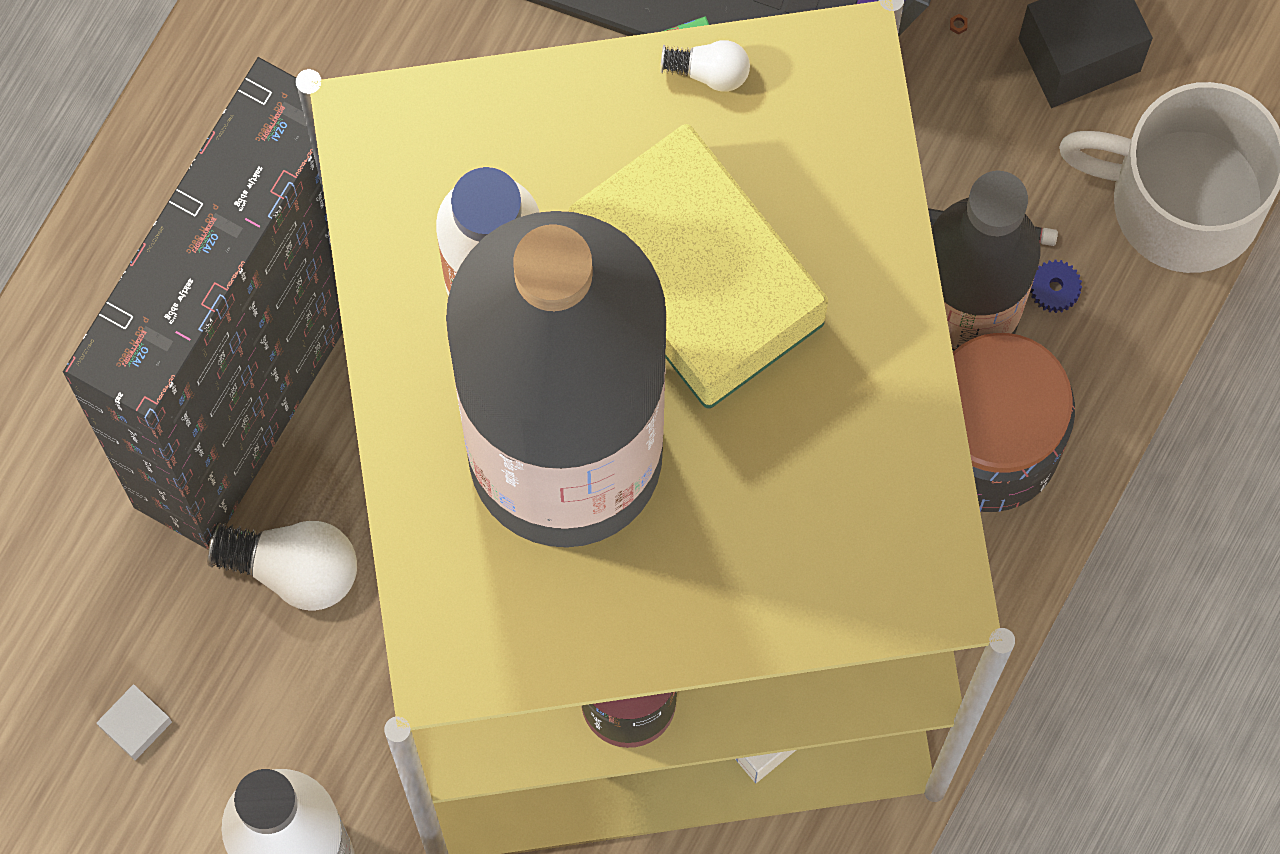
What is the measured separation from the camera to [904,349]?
1920 millimetres

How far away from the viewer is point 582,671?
1.885m

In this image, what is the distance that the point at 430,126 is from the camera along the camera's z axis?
194.5 cm

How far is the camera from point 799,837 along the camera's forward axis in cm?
230.7

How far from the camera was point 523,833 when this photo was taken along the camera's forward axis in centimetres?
230.0

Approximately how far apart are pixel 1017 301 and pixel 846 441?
1.216ft

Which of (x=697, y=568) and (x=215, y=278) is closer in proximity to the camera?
(x=697, y=568)

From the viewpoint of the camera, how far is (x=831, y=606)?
1.892 metres

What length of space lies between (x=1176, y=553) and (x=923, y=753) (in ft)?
2.734

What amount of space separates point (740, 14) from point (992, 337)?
0.267 meters

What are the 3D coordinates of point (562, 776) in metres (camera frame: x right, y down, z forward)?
(-0.038, 0.173, 2.090)

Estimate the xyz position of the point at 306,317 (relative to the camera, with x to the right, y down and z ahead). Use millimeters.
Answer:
(-179, -59, 2263)

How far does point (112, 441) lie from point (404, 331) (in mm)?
304

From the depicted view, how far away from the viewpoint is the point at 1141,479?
3117mm

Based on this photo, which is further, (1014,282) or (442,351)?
(1014,282)

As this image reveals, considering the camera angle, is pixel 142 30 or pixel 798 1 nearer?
pixel 798 1

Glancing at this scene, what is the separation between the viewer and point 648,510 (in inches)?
74.90
